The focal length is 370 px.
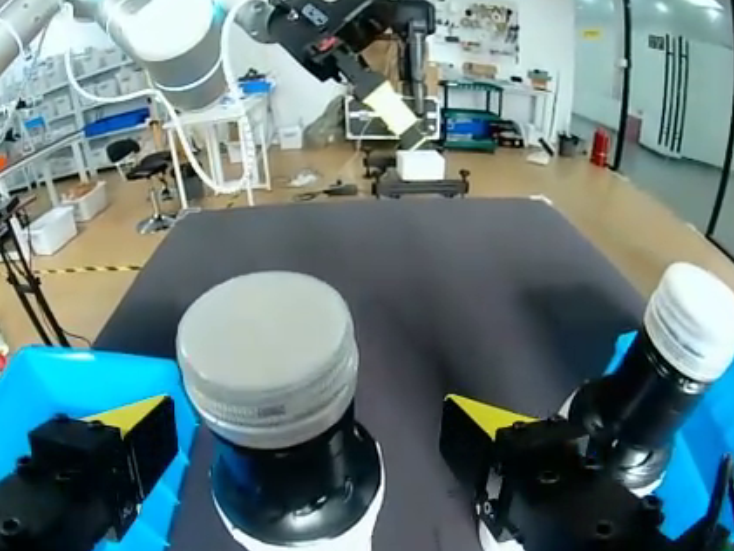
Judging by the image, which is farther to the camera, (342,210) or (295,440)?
(342,210)

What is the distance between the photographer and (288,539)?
8.7 cm

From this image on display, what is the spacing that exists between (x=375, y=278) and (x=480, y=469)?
0.365 metres

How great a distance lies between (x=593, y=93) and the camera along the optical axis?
11.354 ft

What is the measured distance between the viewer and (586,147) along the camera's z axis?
382.9cm

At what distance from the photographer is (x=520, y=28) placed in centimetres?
339.6

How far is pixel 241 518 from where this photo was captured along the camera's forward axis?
89 millimetres

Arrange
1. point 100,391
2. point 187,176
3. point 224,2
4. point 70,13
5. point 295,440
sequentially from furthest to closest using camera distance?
point 187,176 → point 70,13 → point 224,2 → point 100,391 → point 295,440

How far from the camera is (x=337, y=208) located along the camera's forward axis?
1.962 ft

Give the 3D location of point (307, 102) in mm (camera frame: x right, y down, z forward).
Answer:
(-604, -1881, 3646)

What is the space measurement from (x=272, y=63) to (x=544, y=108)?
3.236 m

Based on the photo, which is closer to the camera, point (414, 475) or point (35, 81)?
point (414, 475)

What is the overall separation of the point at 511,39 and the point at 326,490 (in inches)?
187.63

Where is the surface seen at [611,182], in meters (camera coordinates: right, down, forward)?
(2.511, -0.925, 3.072)

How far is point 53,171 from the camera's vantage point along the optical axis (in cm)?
320.3

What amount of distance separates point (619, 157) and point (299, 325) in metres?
4.561

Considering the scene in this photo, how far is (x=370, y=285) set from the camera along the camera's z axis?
424mm

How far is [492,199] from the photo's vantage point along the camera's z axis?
64.1 cm

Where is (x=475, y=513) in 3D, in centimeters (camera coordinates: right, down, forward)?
(7.8, 16.0, 20.5)

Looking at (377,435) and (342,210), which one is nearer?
(377,435)

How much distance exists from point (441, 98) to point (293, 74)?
157.7 cm

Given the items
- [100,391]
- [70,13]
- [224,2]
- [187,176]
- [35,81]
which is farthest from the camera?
[35,81]

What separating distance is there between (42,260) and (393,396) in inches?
107.45
